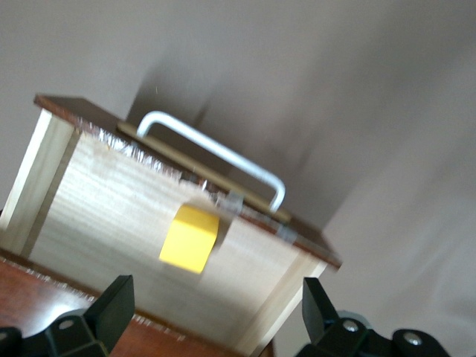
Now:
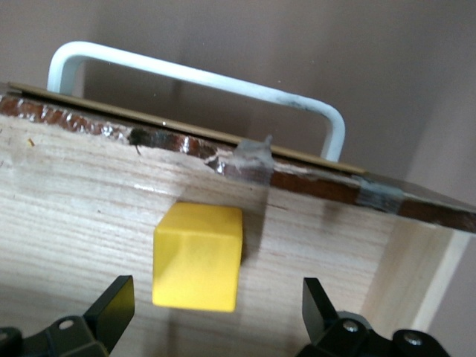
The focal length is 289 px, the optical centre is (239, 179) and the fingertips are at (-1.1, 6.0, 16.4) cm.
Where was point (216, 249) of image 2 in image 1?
[202, 238]
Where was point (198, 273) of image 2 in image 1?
[188, 248]
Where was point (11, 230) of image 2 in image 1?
[78, 192]
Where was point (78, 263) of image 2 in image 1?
[112, 223]
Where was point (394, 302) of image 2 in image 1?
[286, 291]
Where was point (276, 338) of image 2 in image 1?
[217, 297]
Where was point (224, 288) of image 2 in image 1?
[199, 259]
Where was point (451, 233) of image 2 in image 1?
[318, 261]
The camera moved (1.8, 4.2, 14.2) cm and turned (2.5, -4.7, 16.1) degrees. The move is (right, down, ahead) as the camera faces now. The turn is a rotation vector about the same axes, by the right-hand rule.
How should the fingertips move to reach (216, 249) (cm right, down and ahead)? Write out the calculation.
Match in image 1: (202, 238)
Lens distortion: small
Corrected for the turn = (202, 238) rotated by (-2.5, 4.7, -16.1) degrees = (245, 256)
Disparity in x = 245 - 216 = 29 px
Pixels from centre = 245 - 239 = 6 px
Depth = (focal length × move right - pixels from centre × move ahead) / disparity = (289 × 1.8 - 6 × 14.2) / 29 = (520.2 - 85.2) / 29 = 435 / 29 = 15.0 cm
Right of the camera = (x - centre x) × depth / focal length = (216 - 239) × 15.0 / 289 = -1.2 cm
Down from the camera = (y - centre y) × depth / focal length = (249 - 179) × 15.0 / 289 = 3.6 cm
From the fingertips = (right, down, depth) - fingertips = (-1.2, 3.6, 15.0) - (-1.1, 6.0, 16.4) = (-0.1, -2.4, -1.4) cm
Between the fingers? no
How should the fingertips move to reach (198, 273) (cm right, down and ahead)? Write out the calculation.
Match in image 1: (188, 248)
Lens distortion: small
Corrected for the turn = (188, 248) rotated by (-2.5, 4.7, -16.1) degrees = (234, 269)
Disparity in x = 234 - 198 = 36 px
Pixels from centre = 234 - 239 = -5 px
Depth = (focal length × move right - pixels from centre × move ahead) / disparity = (289 × 1.8 - (-5) × 14.2) / 36 = (520.2 - (-71)) / 36 = 591.2 / 36 = 16.4 cm
Right of the camera = (x - centre x) × depth / focal length = (198 - 239) × 16.4 / 289 = -2.3 cm
Down from the camera = (y - centre y) × depth / focal length = (273 - 179) × 16.4 / 289 = 5.3 cm
From the fingertips = (right, down, depth) - fingertips = (-2.3, 5.3, 16.4) - (-1.1, 6.0, 16.4) = (-1.2, -0.7, 0.0) cm
Between the fingers? yes
